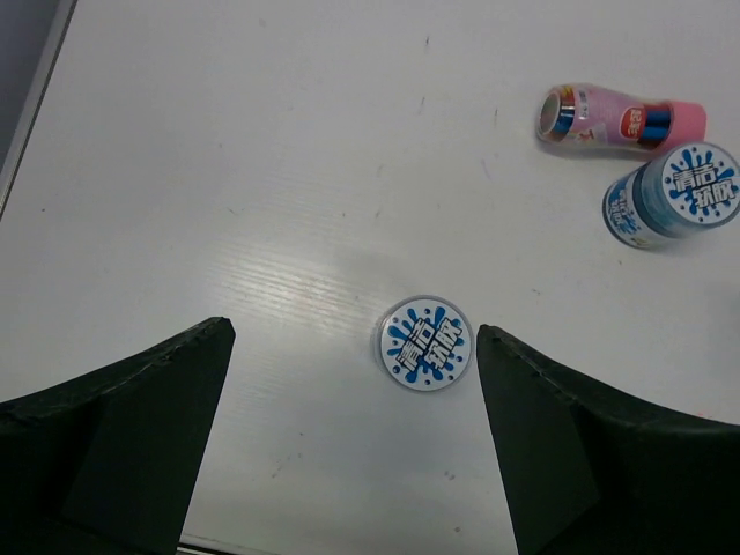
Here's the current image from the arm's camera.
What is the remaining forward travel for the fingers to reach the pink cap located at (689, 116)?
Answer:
243 mm ahead.
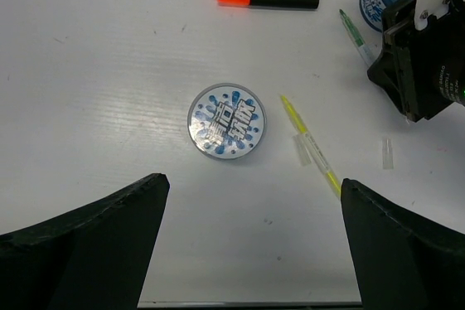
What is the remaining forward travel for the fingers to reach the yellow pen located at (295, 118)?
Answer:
154 mm ahead.
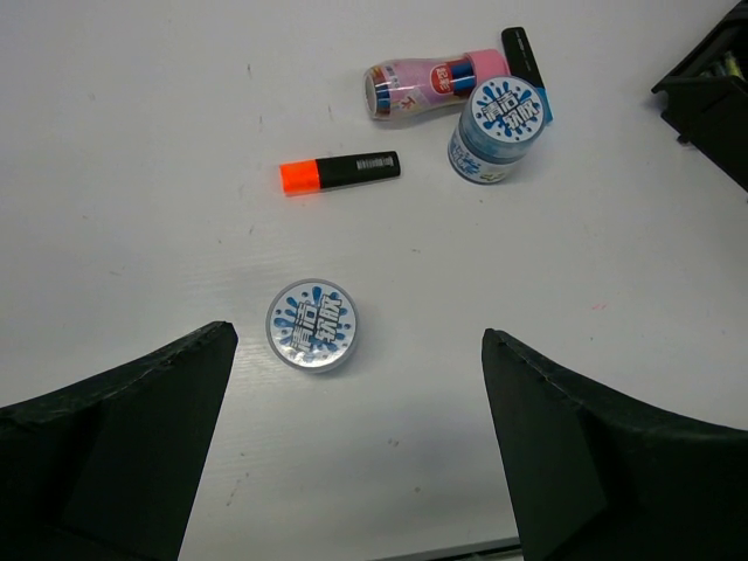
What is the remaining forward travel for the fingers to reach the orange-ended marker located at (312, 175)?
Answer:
237 mm ahead.
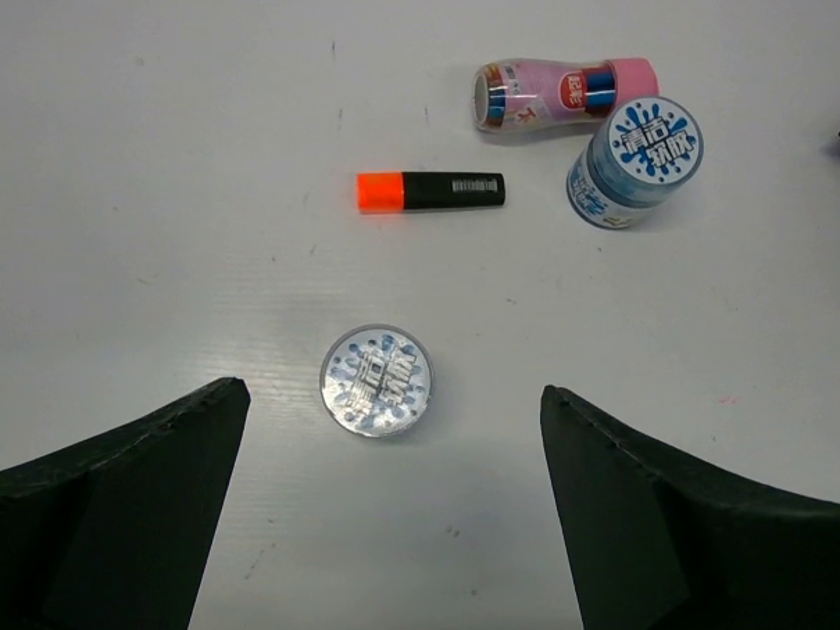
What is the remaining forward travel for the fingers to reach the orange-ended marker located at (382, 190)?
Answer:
231 mm ahead.
